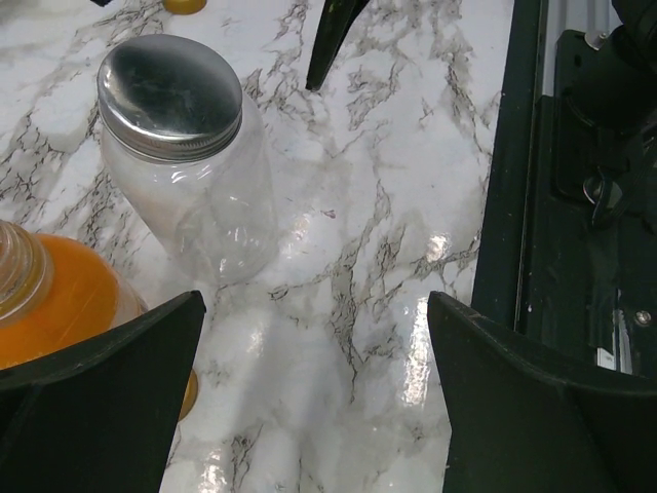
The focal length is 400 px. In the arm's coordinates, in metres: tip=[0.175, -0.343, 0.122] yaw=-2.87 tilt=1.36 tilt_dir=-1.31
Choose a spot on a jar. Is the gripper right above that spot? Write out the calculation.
Jar: at (183, 146)
Going straight down, the gripper lands at: (311, 364)
Offset right in the image ≈ -0.050 m
Offset up in the image ≈ 0.050 m
Image right, in the arm's axes = (cos(yaw), sin(yaw)) = (cos(-2.87), sin(-2.87)) = (-0.963, -0.268)
Image up, in the arm's axes = (-sin(yaw), cos(yaw)) = (0.268, -0.963)
Move = offset right × image right + offset up × image up = -0.050 × (-0.963, -0.268) + 0.050 × (0.268, -0.963) = (0.062, -0.035) m
Target = tip + move = (0.175, -0.343) + (0.062, -0.035) = (0.237, -0.378) m
Length of the move = √(0.062² + (-0.035)²) = 0.071 m
Lined up (within 0.02 m)? 0.071 ≥ 0.02, so no
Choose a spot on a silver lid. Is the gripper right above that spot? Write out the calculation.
Silver lid: at (169, 95)
Going straight down, the gripper lands at: (311, 364)
Offset right in the image ≈ -0.056 m
Offset up in the image ≈ 0.070 m
Image right, in the arm's axes = (cos(yaw), sin(yaw)) = (cos(-2.87), sin(-2.87)) = (-0.963, -0.268)
Image up, in the arm's axes = (-sin(yaw), cos(yaw)) = (0.268, -0.963)
Move = offset right × image right + offset up × image up = -0.056 × (-0.963, -0.268) + 0.070 × (0.268, -0.963) = (0.073, -0.052) m
Target = tip + move = (0.175, -0.343) + (0.073, -0.052) = (0.248, -0.395) m
Length of the move = √(0.073² + (-0.052)²) = 0.090 m
Lined up (within 0.02 m)? 0.090 ≥ 0.02, so no
